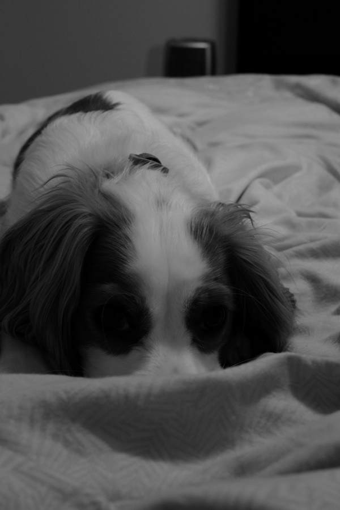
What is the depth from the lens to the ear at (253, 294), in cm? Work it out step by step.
Edges: (236, 203), (248, 360)
Actual span across the line of sight ≈ 12.6 cm
Span in pixels = √((248 − 236)² + (360 − 203)²) = 157 px
Focal length ≈ 580 px
Distance from the camera = focal length × actual span ÷ span in pixels = 580 × 12.6 ÷ 157 = 46.5 cm
